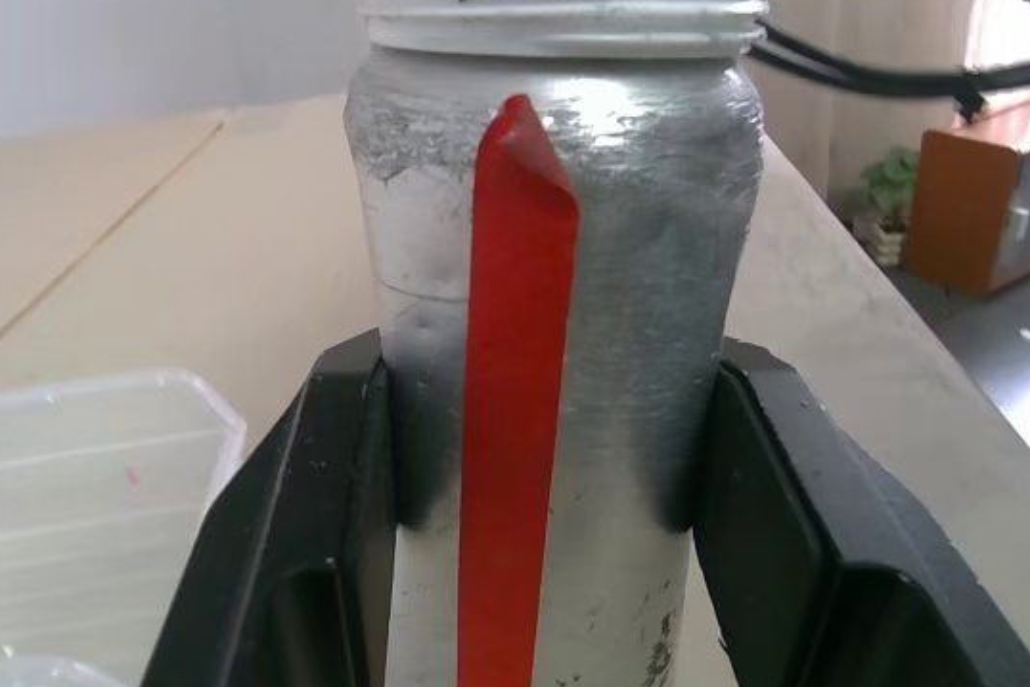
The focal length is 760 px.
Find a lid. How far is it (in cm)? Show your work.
Location: (485, 6)
Edges: (360, 3), (764, 11)
Apparent size = sqrt((764 - 360)^2 + (11 - 3)^2) = 404 px
Physical size: about 3.7 cm
Depth = focal length * physical size / apparent size = 760 * 3.7 / 404 = 7.0 cm
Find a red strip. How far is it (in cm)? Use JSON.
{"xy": [527, 217], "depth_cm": 6.6}
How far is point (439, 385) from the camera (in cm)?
7.8
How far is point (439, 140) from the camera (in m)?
0.069
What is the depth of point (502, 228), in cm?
6.7
